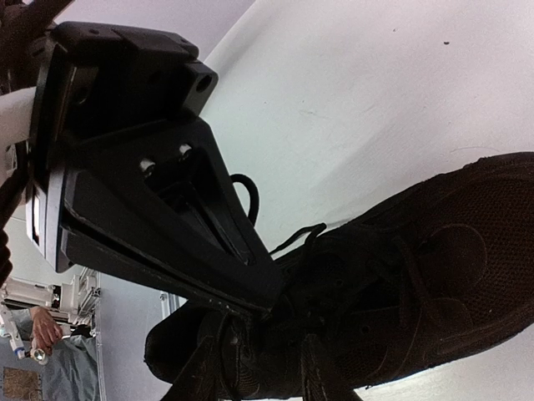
> If the hand keeps moving straight where it points, how far until the fingertips are level with the shoe at (421, 284), in centimeters? Answer in a sentence.
Along the tool axis, the shoe at (421, 284) sits beyond the tool tip by 0.9 cm.
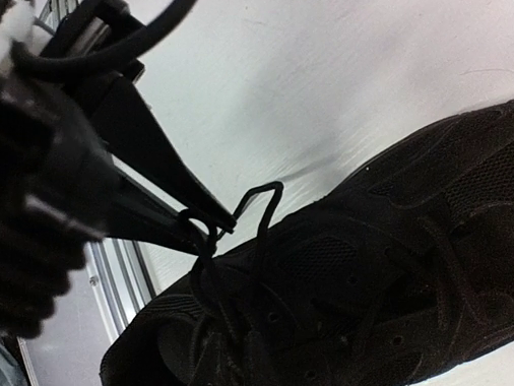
> If the hand keeps moving straight where it points, how far until the fingertips are level with the shoe at (430, 261), in centimeters? Answer in a sentence.
Along the tool axis, the shoe at (430, 261) sits beyond the tool tip by 1.3 cm.
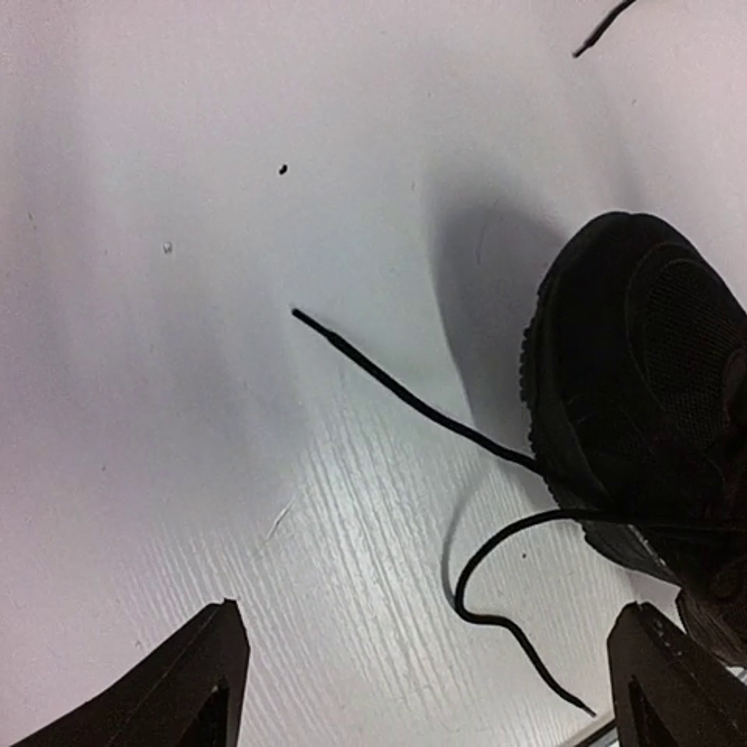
> If the hand keeps moving straight where it points, how far until the fingertips are level with the shoe at (671, 420), in centimeters? Answer in a sentence.
Along the tool axis, the shoe at (671, 420) sits beyond the tool tip by 11.3 cm.
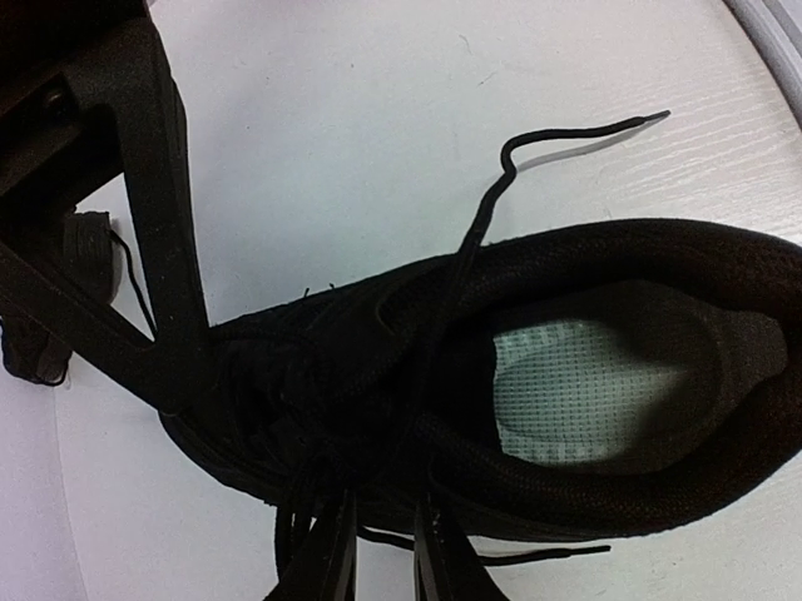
> If the hand keeps moving straight where it points, how far until the fingertips are level with the shoe at (583, 382), in centimeters? Answer in a sentence.
Along the tool axis, the shoe at (583, 382) sits beyond the tool tip by 3.3 cm.
